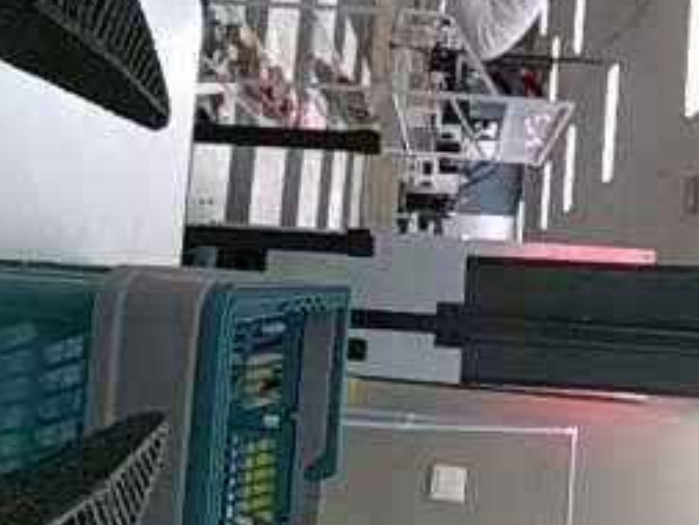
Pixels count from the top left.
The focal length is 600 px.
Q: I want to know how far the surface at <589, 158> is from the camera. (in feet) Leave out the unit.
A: 18.6
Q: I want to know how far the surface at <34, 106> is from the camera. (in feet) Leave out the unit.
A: 1.7
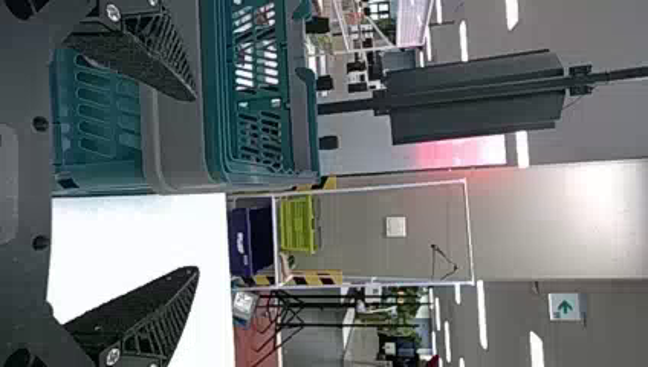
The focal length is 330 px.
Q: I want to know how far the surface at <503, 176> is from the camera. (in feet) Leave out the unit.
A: 6.6
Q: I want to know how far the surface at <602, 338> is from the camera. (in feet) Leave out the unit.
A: 7.5
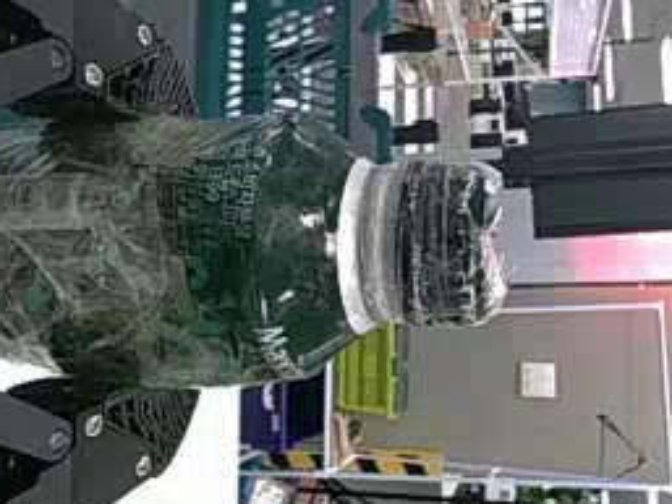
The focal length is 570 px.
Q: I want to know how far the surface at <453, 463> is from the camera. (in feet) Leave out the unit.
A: 6.8
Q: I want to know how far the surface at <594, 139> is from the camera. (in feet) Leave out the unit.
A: 4.4
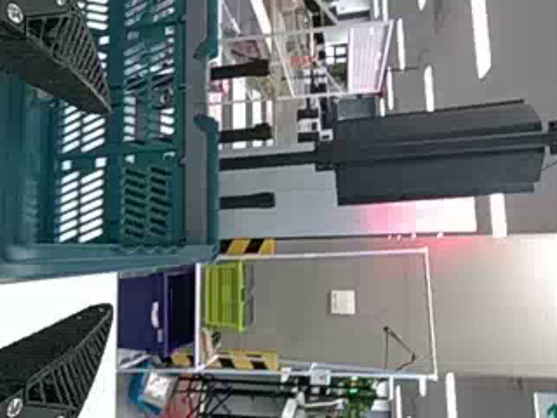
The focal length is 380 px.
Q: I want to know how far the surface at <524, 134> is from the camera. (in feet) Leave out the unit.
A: 4.2
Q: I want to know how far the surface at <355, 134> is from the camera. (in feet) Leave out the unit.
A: 4.6
